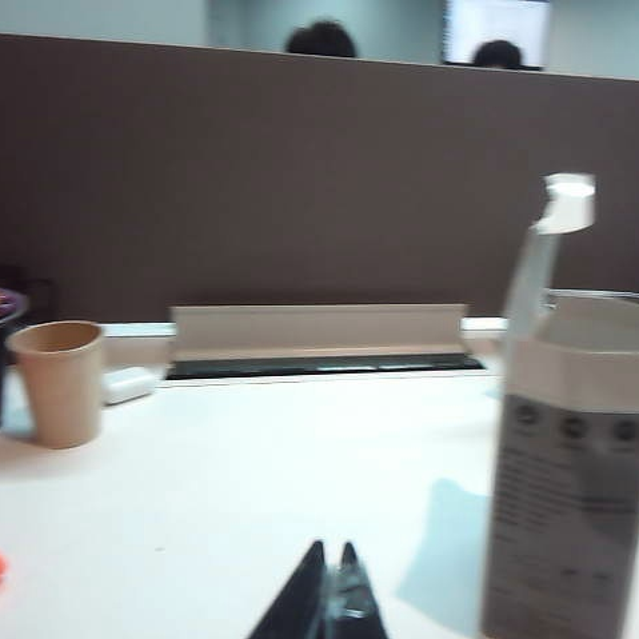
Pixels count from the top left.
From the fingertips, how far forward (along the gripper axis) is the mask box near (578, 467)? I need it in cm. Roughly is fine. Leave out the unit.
16
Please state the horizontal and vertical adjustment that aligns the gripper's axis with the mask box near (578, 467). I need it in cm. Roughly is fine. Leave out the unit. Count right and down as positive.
+10, +13
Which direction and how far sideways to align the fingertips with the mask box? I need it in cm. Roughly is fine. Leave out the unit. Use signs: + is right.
+10
